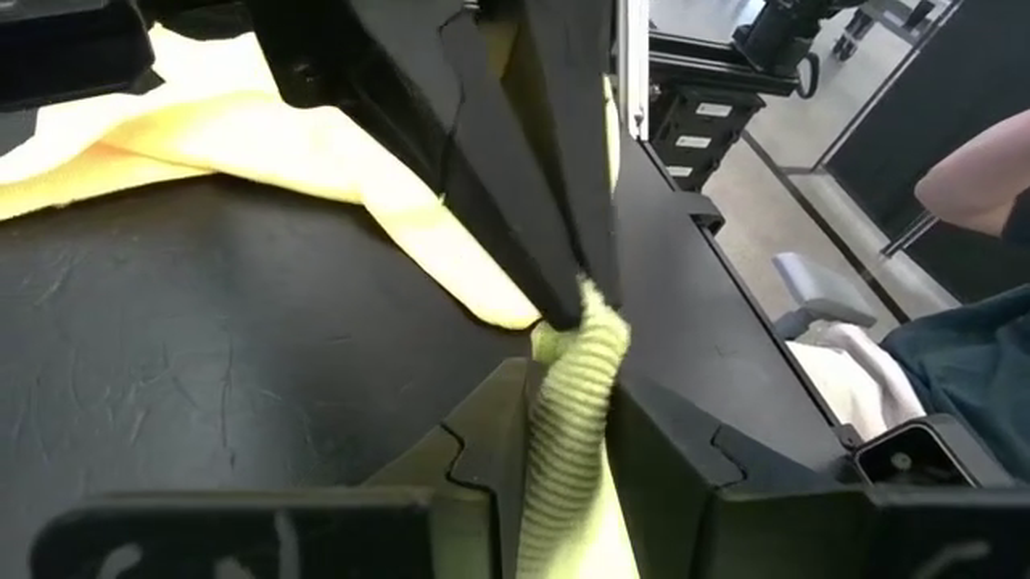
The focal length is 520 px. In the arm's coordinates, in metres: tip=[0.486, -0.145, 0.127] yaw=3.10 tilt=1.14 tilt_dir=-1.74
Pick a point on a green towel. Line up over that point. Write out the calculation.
Green towel: pixel (581, 353)
Going straight down, the gripper lands at: (567, 386)
Gap right in the image ~ -0.004 m
Gap up in the image ~ -0.004 m
Image right, in the arm's axes = (cos(yaw), sin(yaw)) = (cos(3.10), sin(3.10)) = (-0.999, 0.042)
Image up, in the arm's axes = (-sin(yaw), cos(yaw)) = (-0.042, -0.999)
Move = gap right * image right + gap up * image up = -0.004 * (-0.999, 0.042) + (-0.004) * (-0.042, -0.999) = (0.004, 0.004) m
Goal = tip + move = (0.486, -0.145) + (0.004, 0.004) = (0.490, -0.141) m
Length of the move = sqrt(0.004**2 + 0.004**2) = 0.006 m
Lined up to begin with (within 0.02 m)? 0.006 < 0.02, so yes
